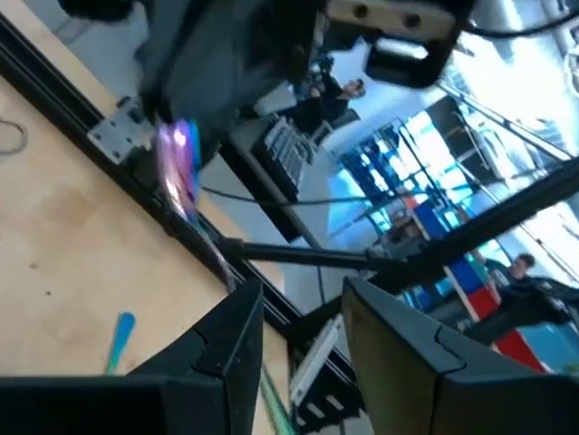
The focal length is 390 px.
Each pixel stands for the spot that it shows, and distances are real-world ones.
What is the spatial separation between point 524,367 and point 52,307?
14.19 inches

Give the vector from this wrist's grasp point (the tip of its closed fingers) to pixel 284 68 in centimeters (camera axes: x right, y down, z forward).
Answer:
(-0.5, -8.4, 5.7)

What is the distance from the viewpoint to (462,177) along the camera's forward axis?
14.882ft

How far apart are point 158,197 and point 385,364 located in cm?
49.5

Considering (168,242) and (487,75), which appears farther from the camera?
(487,75)

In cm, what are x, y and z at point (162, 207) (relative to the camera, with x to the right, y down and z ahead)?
(-17.5, -1.4, 52.5)

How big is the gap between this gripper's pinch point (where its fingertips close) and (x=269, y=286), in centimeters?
57.0

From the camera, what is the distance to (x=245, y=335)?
0.073m

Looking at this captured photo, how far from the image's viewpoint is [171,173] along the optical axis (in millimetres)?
117

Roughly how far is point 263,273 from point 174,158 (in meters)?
0.613

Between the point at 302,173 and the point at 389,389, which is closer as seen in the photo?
the point at 389,389

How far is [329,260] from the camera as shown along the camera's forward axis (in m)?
0.578

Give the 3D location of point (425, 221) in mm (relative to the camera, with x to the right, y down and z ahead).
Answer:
(1572, 51, 4665)

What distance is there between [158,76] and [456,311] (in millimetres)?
4276

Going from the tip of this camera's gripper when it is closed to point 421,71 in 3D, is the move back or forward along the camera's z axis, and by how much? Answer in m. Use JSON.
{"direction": "forward", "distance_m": 0.066}

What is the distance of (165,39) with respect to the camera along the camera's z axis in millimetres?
118

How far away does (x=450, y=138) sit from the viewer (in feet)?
14.680

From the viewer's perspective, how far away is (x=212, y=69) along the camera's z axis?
12.8 cm

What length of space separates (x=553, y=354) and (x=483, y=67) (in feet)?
8.877

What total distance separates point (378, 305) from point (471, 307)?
3942mm

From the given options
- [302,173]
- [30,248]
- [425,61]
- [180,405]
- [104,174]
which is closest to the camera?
[180,405]

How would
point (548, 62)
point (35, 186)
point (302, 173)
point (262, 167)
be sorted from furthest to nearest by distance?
point (548, 62)
point (302, 173)
point (262, 167)
point (35, 186)

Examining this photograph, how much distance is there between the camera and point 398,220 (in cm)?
487.8

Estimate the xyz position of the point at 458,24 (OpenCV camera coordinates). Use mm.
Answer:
(64, -73, 152)

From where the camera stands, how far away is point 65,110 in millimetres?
466

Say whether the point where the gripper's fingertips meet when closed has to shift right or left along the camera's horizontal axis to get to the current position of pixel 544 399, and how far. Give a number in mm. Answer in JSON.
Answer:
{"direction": "right", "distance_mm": 23}

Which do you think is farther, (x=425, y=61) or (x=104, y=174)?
(x=104, y=174)
